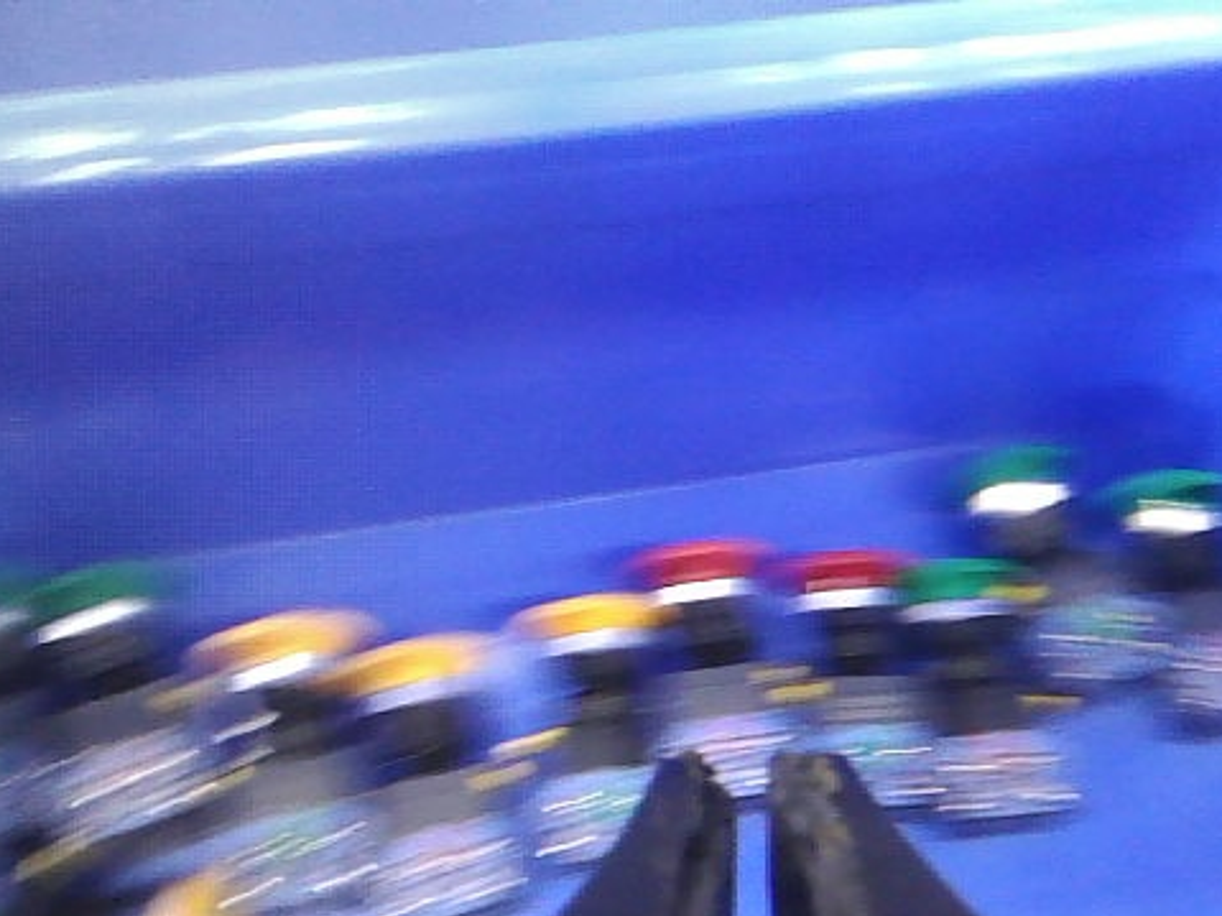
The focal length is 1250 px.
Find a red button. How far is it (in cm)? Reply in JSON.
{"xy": [843, 567], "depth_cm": 36.4}
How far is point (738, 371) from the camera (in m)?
0.358
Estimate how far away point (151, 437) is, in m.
0.330
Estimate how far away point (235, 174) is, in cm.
26.1
